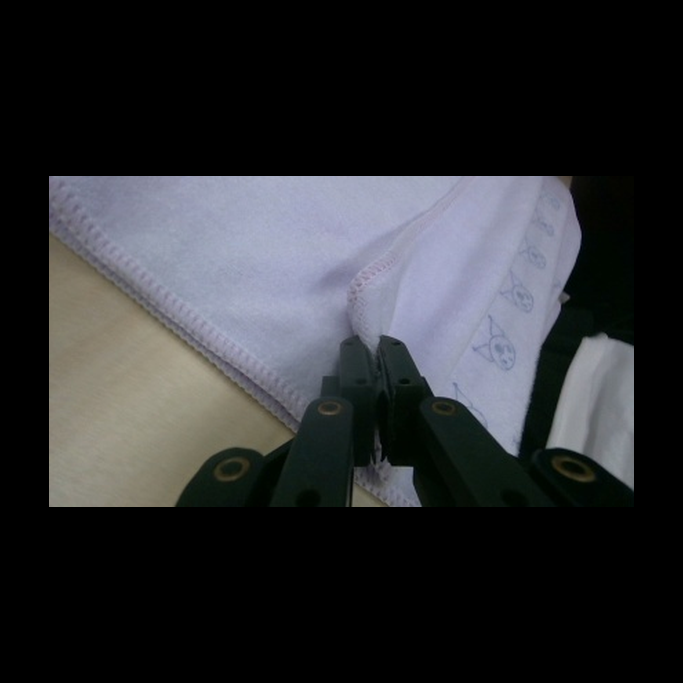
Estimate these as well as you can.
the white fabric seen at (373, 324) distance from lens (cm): 11.0
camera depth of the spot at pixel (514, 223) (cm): 20.0
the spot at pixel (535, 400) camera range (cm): 23.9
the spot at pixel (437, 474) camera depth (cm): 6.4
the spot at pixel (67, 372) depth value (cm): 10.4
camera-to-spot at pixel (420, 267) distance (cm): 16.0
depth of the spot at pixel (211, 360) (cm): 9.6
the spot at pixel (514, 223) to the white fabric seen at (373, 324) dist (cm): 15.7
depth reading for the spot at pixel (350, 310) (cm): 11.4
